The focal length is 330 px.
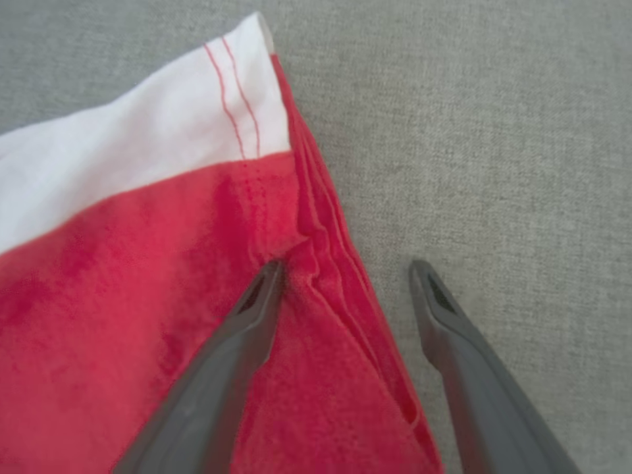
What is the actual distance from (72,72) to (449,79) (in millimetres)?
150

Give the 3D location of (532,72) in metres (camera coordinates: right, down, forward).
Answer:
(0.081, -0.062, 0.115)

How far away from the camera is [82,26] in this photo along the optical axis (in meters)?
0.141

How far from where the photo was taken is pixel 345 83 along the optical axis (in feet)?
0.407

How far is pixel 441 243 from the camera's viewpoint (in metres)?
0.113

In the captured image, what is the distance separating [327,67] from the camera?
125mm

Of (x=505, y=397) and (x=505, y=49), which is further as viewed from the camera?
(x=505, y=49)

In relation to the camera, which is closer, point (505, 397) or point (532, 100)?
point (505, 397)

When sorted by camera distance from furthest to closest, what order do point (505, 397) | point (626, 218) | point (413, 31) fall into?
point (413, 31)
point (626, 218)
point (505, 397)

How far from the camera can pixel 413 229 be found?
0.115 metres

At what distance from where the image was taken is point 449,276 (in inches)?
4.36

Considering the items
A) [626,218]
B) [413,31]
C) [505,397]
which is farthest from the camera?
[413,31]

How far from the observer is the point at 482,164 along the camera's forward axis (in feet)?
0.373

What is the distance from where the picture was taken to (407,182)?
0.388 ft

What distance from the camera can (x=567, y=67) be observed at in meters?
0.113

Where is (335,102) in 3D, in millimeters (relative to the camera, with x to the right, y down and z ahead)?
(7, -50, 124)

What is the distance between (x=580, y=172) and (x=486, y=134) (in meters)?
0.036

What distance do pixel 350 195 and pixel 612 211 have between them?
94mm

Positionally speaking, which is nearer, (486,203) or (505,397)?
(505,397)

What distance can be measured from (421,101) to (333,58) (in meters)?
0.036

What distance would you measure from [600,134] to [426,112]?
65mm

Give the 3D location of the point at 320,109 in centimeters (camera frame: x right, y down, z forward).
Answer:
(0.2, -4.7, 12.3)

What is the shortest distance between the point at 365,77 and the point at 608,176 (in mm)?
97
